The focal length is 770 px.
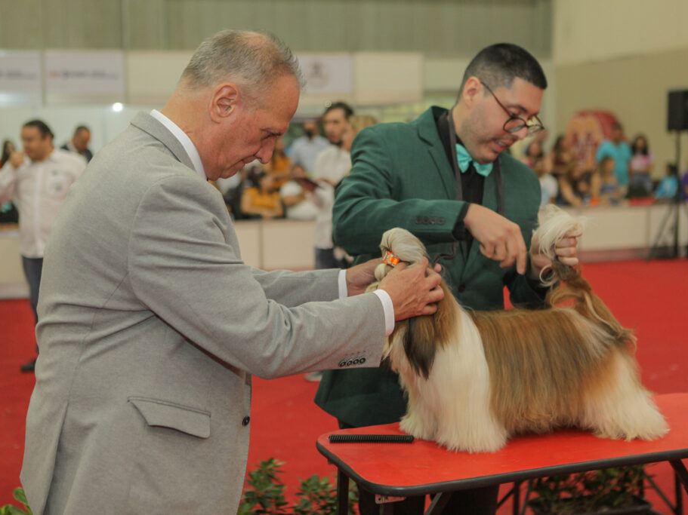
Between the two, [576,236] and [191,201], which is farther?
[576,236]

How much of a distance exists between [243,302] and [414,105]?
1166 cm

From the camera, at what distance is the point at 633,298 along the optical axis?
833 cm

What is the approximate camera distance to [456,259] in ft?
7.59

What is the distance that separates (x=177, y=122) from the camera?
5.12ft

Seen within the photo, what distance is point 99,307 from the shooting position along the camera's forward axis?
1452 millimetres

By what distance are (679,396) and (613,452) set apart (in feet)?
2.36

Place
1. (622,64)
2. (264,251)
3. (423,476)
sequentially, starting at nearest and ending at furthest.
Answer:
(423,476) < (264,251) < (622,64)

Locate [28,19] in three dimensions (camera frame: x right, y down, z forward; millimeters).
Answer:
(-6123, -4628, 15019)

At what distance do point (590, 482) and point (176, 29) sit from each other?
1482cm

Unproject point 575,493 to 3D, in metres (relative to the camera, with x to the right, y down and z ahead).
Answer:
(0.96, 0.98, 3.21)

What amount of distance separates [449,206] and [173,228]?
0.83 meters

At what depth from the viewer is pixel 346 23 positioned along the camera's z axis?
17203mm

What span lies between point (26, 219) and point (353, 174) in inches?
178

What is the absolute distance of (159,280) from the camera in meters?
1.41

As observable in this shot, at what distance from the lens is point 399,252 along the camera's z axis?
6.05 feet

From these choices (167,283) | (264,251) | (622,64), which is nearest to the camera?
(167,283)

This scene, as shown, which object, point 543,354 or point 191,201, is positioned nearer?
point 191,201

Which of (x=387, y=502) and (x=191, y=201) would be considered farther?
(x=387, y=502)

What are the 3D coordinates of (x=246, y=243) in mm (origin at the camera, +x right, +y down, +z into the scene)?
(-1194, -176, 9485)

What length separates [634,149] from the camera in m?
13.8

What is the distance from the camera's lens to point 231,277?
1.46 m

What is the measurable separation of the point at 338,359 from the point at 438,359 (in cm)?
42
